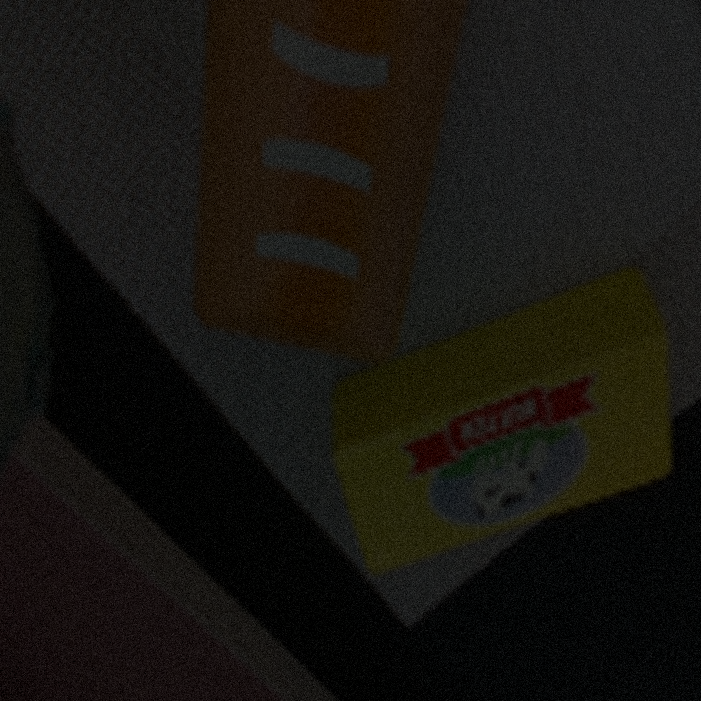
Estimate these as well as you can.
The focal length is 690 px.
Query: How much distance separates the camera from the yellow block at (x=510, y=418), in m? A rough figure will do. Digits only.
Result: 0.18
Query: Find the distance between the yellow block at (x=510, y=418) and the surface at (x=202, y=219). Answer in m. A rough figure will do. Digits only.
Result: 0.08
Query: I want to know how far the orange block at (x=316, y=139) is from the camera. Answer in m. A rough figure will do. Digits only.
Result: 0.14
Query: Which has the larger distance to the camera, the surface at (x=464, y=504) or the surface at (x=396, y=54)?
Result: surface at (x=464, y=504)
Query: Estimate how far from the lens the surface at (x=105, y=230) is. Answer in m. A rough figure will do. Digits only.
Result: 0.17
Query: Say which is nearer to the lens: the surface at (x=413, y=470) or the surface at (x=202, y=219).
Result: surface at (x=202, y=219)
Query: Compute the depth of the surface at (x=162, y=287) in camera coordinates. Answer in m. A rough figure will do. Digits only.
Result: 0.18
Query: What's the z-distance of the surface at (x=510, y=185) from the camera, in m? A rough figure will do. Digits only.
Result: 0.16
